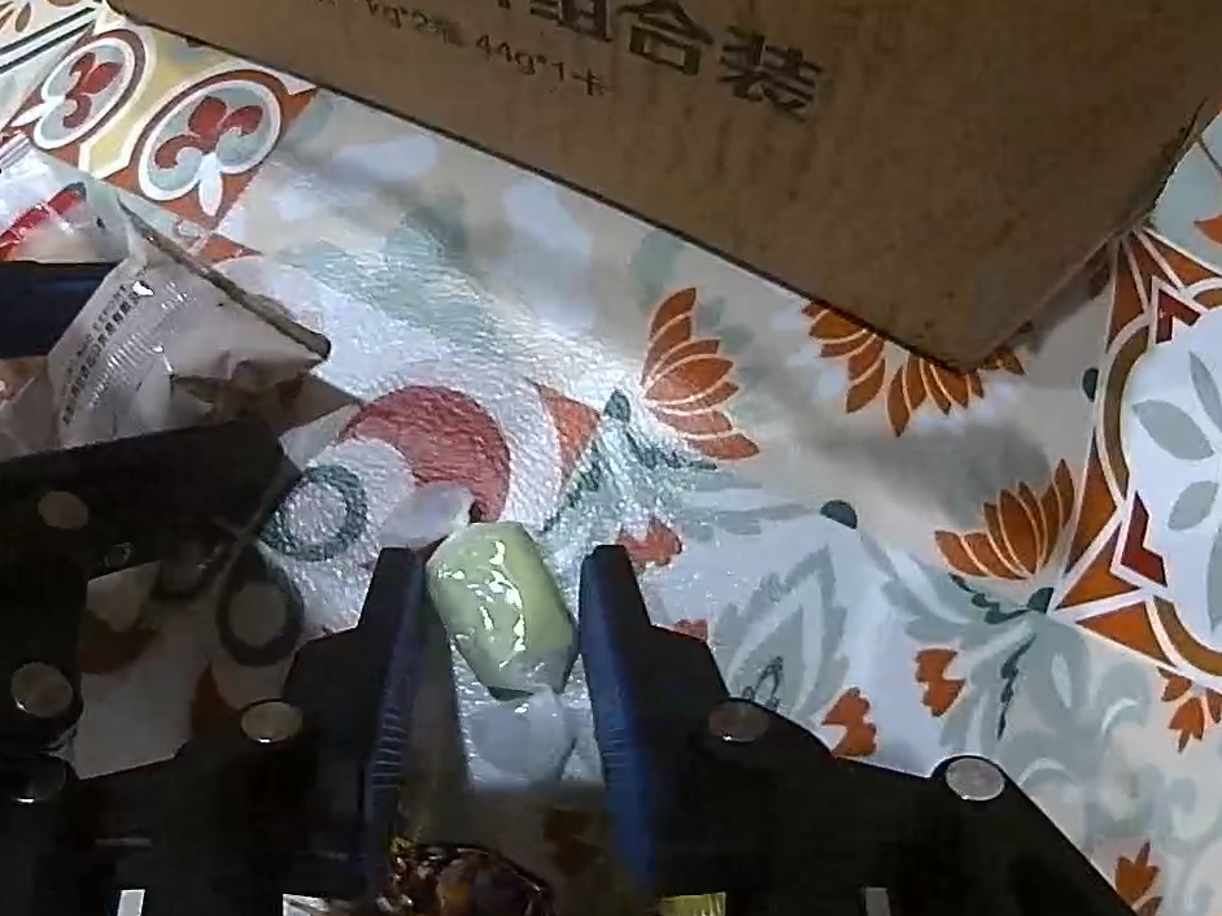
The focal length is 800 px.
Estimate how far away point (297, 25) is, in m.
0.150
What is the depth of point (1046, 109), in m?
0.073
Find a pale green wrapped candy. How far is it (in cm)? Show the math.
Location: (500, 605)
Edge pixels: (454, 640), (560, 585)
Span in the image = √((560 - 454)² + (640 - 585)²) = 119 px
True span ≈ 1.9 cm
Distance from the camera = focal length · true span / span in the image = 800 · 1.9 / 119 = 12.8 cm
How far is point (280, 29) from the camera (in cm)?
15.6
